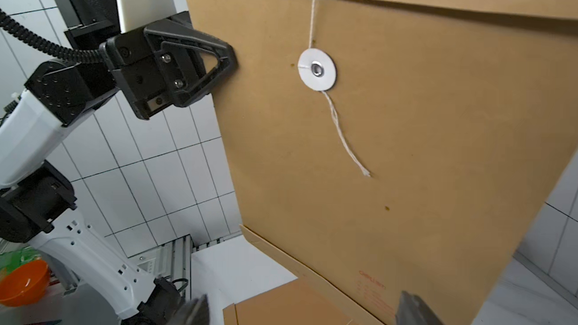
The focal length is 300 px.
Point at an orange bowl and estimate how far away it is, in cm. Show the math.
Pixel: (20, 289)
Opposite edges: (14, 270), (31, 303)
Span in pixels = √((31 - 14)² + (303 - 270)²) = 37 px
Actual span ≈ 9.6 cm
Depth = focal length × actual span / span in pixels = 300 × 9.6 / 37 = 77.8 cm
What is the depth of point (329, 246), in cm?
25.1
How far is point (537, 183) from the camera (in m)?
0.124
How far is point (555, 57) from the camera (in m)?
0.101
